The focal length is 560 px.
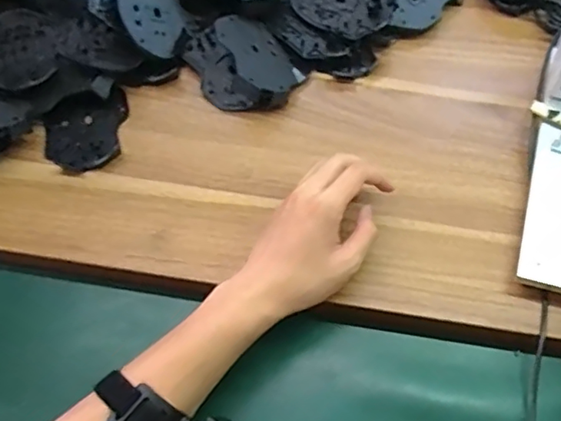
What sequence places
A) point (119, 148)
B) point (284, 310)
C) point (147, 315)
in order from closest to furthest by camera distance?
point (284, 310) < point (147, 315) < point (119, 148)

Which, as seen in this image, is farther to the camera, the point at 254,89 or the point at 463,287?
the point at 254,89

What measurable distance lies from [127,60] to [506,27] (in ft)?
1.331

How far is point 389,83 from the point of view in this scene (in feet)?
1.962

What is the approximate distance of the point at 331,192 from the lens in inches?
17.01

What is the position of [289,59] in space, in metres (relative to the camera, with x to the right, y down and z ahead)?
(0.012, -0.155, 0.611)

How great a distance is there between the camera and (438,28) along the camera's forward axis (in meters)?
0.623

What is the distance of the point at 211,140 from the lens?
570 millimetres

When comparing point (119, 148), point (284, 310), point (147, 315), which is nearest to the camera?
point (284, 310)

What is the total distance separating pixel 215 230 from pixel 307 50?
221mm

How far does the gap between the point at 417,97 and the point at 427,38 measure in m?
0.076

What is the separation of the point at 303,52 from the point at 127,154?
20.4cm

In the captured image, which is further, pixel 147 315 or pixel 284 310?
pixel 147 315

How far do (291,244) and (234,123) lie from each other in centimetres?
19.7

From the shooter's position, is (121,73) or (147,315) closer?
(147,315)

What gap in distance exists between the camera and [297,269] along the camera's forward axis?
0.422 meters

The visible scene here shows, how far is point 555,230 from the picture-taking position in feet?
1.459

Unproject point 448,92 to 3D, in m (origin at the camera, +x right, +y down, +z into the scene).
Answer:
(0.181, -0.126, 0.596)

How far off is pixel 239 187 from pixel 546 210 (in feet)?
0.908

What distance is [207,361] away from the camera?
16.38 inches

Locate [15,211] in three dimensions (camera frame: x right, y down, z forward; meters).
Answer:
(-0.232, 0.004, 0.553)

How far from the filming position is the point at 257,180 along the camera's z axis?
539 mm

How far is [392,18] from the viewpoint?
0.602 meters
